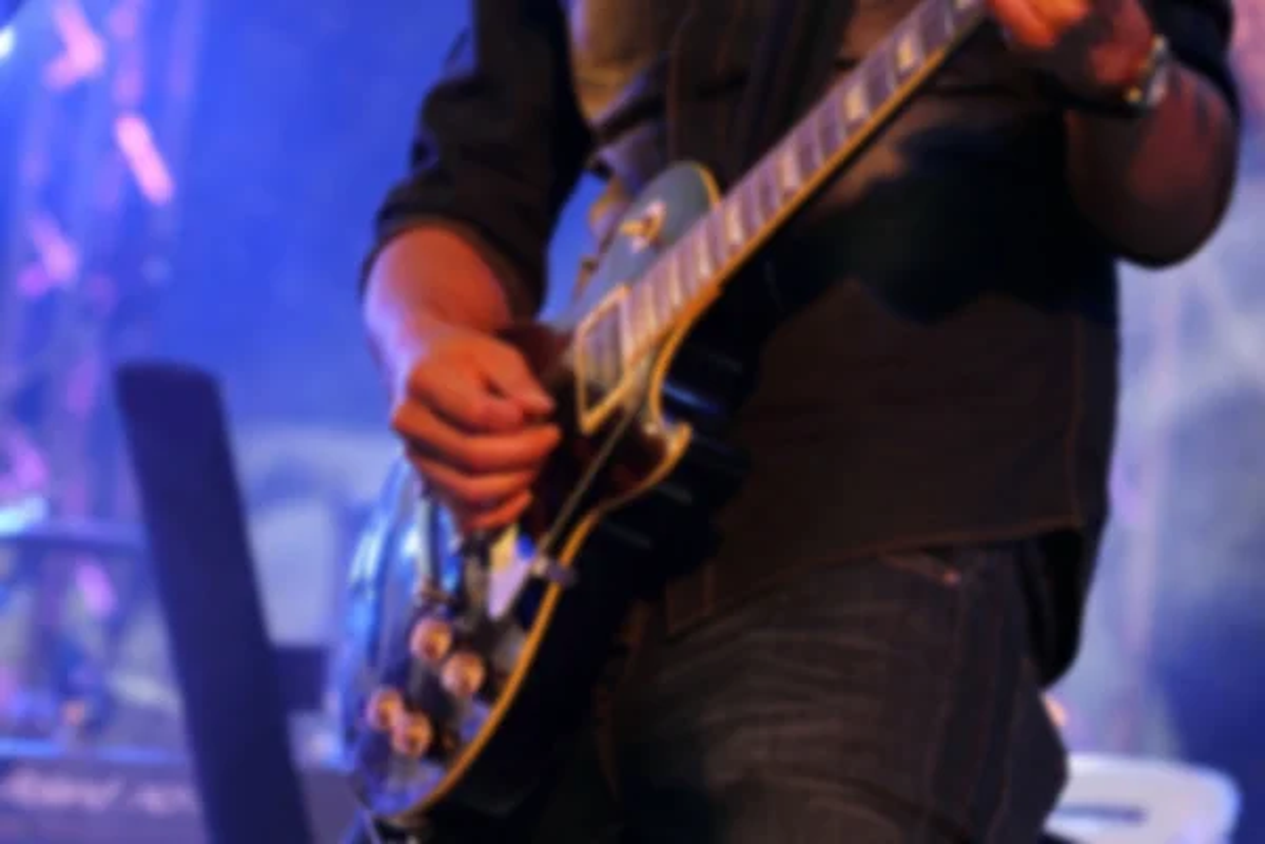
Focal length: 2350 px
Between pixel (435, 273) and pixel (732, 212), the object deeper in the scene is pixel (435, 273).
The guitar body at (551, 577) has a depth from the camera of 1.32 m.
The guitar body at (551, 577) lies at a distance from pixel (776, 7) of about 0.35 m.
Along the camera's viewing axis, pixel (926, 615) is 1.20 m out.
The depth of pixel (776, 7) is 1.35 m.
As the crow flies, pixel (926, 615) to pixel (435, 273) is 0.49 m.
